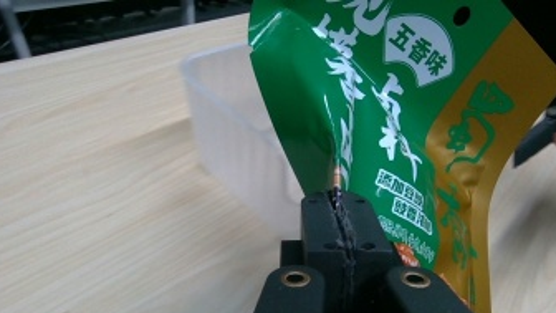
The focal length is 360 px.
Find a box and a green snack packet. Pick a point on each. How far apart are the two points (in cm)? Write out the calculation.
Box: at (240, 154), depth ≈ 24.4 cm
Green snack packet: at (409, 86), depth ≈ 16.3 cm
Gap across the image ≈ 9.2 cm
Depth gap = 24.4 − 16.3 = 8.1 cm
Total distance = √(gap across the image² + depth gap²) = √(9.2² + 8.1²) = 12.3 cm
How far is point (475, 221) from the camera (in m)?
0.18
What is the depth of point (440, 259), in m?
0.16
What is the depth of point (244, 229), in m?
0.28
